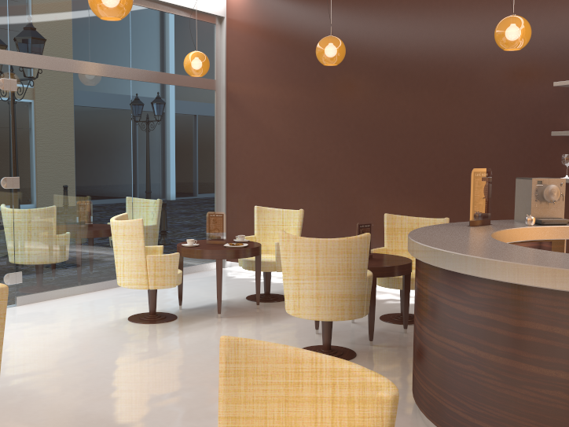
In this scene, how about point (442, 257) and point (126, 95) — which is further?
point (126, 95)

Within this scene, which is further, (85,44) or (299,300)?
(85,44)

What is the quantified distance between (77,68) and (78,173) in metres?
1.17

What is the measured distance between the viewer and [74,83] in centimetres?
776

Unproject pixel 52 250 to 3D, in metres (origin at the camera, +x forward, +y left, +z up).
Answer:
(7.64, 2.55, -0.41)

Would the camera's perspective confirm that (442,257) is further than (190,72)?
No

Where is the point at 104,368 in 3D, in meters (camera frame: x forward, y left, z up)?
(5.20, 1.35, -1.16)

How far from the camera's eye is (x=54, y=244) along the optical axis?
7654 millimetres

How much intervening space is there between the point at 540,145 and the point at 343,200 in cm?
263

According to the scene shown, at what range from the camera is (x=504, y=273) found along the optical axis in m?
3.32

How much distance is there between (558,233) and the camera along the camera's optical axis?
5094 mm

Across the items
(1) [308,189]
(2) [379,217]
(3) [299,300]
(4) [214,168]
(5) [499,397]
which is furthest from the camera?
(4) [214,168]

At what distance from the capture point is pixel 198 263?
31.4ft

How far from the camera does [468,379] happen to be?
11.8ft

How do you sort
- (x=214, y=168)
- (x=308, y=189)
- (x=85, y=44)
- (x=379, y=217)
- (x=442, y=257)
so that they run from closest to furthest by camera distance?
(x=442, y=257)
(x=85, y=44)
(x=379, y=217)
(x=308, y=189)
(x=214, y=168)

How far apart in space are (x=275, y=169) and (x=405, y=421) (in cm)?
552

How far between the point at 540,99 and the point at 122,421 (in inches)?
194

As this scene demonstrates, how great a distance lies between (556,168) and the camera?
6.66 m

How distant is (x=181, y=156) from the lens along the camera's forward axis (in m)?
9.21

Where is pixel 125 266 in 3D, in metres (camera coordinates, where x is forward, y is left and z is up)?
(6.48, 1.48, -0.49)

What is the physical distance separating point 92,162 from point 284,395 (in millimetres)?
6366

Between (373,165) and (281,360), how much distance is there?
21.0 feet

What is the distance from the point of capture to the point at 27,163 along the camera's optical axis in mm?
7325
